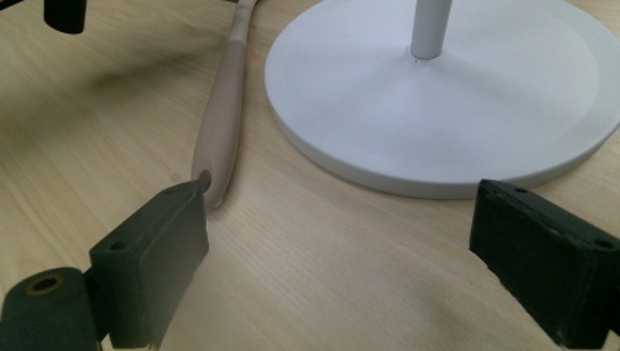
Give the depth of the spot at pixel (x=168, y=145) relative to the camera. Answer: 19 cm.
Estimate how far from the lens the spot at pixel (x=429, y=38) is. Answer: Roughly 18 cm.
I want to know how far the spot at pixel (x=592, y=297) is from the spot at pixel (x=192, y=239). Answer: My estimate is 9 cm.
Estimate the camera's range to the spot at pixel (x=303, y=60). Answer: Around 21 cm.
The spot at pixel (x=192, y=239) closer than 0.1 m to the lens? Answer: Yes.
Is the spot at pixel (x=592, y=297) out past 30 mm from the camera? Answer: Yes.
